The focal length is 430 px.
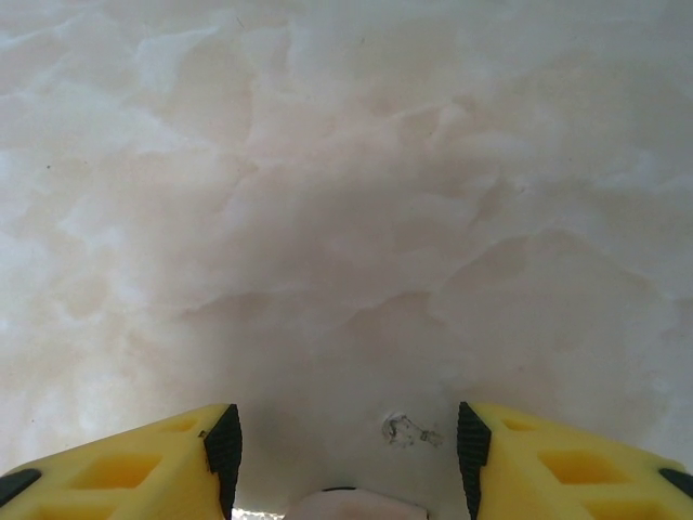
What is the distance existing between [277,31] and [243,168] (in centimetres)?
3.3

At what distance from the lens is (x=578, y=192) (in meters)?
0.091

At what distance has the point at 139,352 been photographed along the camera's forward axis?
102 mm

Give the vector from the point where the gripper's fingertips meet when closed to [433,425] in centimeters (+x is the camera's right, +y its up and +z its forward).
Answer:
(1.9, 0.0, 0.1)

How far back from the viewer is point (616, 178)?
90mm

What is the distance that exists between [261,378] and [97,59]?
8.8cm

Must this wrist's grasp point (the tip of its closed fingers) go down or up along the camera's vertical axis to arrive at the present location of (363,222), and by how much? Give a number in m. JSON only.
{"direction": "up", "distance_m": 0.045}

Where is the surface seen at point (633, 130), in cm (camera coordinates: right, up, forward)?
(6.1, 2.9, 9.0)

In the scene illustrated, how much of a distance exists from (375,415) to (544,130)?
7.3cm

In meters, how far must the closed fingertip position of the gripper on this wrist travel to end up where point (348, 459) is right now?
0.010

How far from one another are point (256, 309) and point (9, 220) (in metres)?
0.068

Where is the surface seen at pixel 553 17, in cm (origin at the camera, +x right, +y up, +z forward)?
(4.5, 5.4, 9.2)

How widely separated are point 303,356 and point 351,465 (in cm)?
2.7

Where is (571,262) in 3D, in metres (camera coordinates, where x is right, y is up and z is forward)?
(0.048, 0.000, 0.091)

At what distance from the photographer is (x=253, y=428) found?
0.325 feet

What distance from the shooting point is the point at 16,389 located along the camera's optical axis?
0.106 metres

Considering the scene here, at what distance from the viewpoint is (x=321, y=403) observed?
3.82 inches

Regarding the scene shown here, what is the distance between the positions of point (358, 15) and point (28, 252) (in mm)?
99

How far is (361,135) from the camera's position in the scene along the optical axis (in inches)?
3.80

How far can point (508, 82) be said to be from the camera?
0.304ft

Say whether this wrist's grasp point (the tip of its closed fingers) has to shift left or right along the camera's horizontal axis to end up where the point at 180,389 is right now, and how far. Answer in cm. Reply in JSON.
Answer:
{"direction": "left", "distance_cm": 4.0}

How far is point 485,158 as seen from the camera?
0.093m
